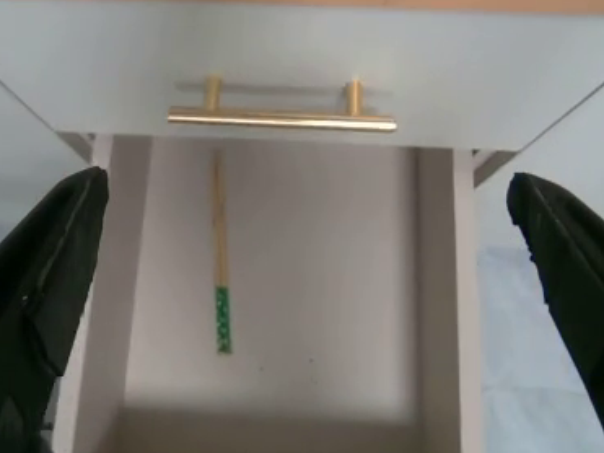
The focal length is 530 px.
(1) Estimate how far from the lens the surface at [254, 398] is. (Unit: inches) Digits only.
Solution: 22
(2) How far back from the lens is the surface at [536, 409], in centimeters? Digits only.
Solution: 87
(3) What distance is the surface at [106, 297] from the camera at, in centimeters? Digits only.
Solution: 47
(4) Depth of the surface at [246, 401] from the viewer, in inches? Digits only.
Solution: 22
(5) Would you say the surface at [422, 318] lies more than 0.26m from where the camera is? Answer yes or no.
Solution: Yes.
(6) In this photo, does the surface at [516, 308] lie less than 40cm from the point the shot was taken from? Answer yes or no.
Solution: No.
